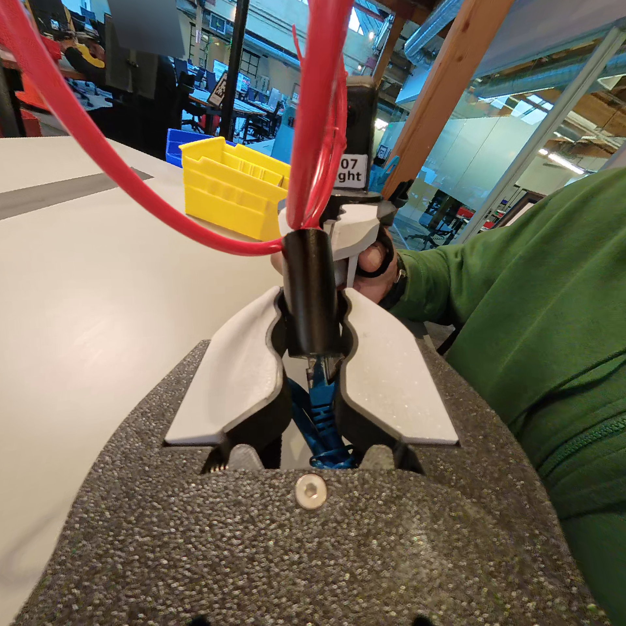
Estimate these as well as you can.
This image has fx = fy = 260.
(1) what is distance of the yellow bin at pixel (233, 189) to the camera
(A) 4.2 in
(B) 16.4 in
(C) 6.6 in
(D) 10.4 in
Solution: B
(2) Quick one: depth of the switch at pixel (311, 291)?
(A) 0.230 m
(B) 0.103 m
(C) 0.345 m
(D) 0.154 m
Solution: B
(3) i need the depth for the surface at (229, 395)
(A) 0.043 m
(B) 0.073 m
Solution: B
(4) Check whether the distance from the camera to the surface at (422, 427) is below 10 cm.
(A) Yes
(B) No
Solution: A
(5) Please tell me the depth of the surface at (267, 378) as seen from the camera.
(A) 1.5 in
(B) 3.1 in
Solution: B
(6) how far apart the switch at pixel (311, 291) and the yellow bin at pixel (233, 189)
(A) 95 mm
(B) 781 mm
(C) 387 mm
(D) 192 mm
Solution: C
